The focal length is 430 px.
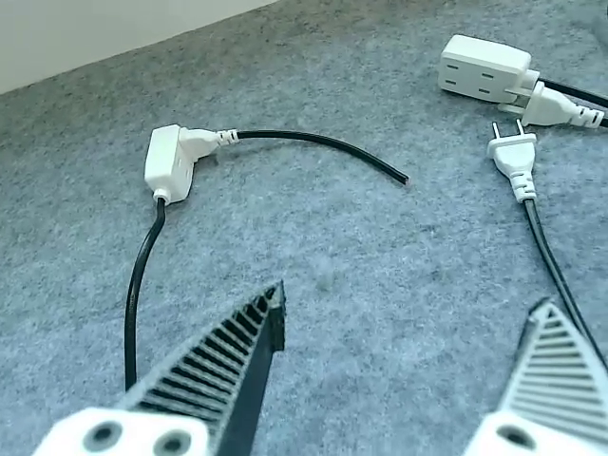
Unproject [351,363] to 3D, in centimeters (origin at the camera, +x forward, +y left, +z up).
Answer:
(19.9, -2.2, -6.2)

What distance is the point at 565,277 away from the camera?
19.7cm

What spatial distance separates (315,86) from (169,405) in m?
0.275

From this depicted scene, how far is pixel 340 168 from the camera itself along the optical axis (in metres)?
0.267

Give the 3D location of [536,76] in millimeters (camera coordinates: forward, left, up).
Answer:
(245, -132, 87)

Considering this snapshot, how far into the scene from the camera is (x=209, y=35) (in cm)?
40.2

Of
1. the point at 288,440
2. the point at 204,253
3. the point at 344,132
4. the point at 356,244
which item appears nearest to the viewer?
the point at 288,440

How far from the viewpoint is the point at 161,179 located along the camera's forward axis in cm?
26.6

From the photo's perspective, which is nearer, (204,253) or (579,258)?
(579,258)

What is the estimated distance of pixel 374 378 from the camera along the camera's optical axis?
0.193 meters

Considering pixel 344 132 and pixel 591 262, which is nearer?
pixel 591 262

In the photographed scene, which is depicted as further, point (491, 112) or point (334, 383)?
point (491, 112)

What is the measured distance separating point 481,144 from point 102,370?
24.6cm

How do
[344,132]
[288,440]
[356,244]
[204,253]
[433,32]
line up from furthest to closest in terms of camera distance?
[433,32] → [344,132] → [204,253] → [356,244] → [288,440]

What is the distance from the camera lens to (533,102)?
0.779 ft

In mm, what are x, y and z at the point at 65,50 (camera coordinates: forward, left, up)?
(421, 234, 175)

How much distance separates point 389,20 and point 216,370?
1.075 feet

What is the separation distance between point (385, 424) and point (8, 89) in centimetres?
48.4

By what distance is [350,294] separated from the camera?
0.717ft

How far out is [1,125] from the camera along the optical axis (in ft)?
1.337

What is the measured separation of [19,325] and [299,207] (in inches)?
7.34

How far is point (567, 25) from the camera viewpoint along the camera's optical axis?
0.287m

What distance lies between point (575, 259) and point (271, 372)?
0.152 meters
